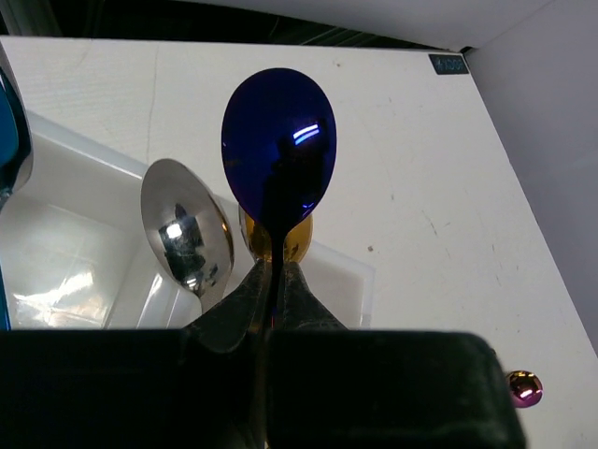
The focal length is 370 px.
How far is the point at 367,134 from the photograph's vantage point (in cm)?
39.8

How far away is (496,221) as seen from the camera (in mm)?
510

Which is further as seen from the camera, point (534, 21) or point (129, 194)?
point (534, 21)

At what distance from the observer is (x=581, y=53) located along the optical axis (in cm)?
54.1

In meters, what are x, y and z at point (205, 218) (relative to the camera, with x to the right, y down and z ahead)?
(-0.041, -0.005, 0.174)

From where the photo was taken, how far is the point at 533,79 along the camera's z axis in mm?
592

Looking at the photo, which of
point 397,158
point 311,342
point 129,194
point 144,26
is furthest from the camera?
point 397,158

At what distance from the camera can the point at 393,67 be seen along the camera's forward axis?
18.28 inches

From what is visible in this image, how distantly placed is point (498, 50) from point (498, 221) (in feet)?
1.033

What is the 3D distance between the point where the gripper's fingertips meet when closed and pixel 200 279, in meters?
0.042

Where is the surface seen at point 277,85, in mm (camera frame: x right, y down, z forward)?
(-5, -48, 124)

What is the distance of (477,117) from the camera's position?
1.854 ft

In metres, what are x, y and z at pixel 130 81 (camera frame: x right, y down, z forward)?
(-0.116, -0.105, 0.261)

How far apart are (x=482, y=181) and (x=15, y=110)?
535mm

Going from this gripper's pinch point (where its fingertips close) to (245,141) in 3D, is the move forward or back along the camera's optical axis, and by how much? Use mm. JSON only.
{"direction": "back", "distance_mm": 24}

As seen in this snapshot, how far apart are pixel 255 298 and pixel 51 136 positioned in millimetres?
122

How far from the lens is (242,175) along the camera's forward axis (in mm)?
129

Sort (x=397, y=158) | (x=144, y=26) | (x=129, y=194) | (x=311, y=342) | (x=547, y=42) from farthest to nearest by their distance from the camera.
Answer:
(x=547, y=42)
(x=397, y=158)
(x=144, y=26)
(x=129, y=194)
(x=311, y=342)

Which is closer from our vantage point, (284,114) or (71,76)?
(284,114)

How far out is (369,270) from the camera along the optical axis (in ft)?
1.124

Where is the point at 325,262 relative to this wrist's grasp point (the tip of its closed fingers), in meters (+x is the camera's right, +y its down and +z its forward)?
(0.034, 0.013, 0.166)

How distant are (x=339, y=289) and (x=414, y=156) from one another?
8.37 inches

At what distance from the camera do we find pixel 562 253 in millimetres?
630

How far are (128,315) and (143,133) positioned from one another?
0.125m

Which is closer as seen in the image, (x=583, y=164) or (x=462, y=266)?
(x=462, y=266)

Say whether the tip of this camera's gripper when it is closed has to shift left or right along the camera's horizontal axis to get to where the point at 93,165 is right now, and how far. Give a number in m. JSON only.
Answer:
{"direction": "left", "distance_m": 0.083}

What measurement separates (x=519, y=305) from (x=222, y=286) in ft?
1.517
